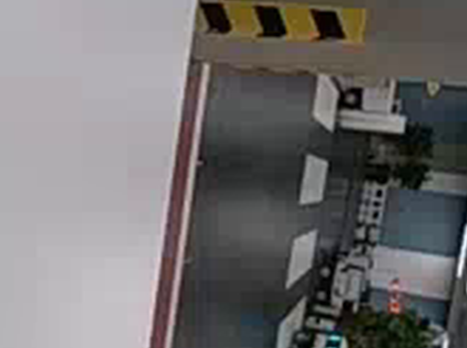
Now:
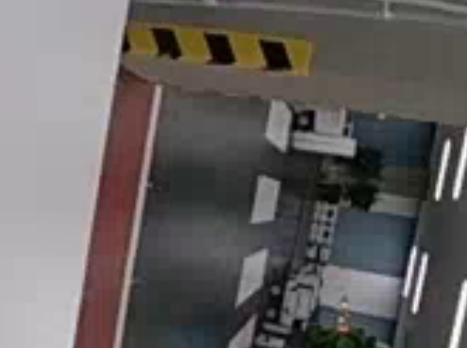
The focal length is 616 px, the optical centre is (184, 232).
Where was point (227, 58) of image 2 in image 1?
[278, 30]
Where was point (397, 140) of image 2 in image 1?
[447, 116]
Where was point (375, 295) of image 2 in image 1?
[427, 276]
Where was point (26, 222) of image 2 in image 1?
[115, 164]
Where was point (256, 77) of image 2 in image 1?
[307, 49]
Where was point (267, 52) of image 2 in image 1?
[319, 21]
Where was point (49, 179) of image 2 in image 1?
[135, 122]
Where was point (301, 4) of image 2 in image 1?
out of view
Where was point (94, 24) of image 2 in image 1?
out of view
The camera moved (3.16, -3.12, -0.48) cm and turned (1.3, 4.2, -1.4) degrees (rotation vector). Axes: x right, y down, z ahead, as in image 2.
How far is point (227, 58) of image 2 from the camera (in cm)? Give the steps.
In image 1: (278, 30)
Lens distortion: small
Corrected for the turn = (278, 30) rotated by (-1.3, -4.2, 1.4) degrees = (236, 49)
Shift in x = 236 - 227 = 9 px, too small to triangulate
Estimated depth: about 207.0 cm
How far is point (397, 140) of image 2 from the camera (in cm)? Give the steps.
In image 1: (447, 116)
Lens distortion: small
Corrected for the turn = (447, 116) rotated by (-1.3, -4.2, 1.4) degrees = (397, 139)
Shift in y = 139 - 140 = -1 px, too small to triangulate
Estimated depth: about 1308.8 cm
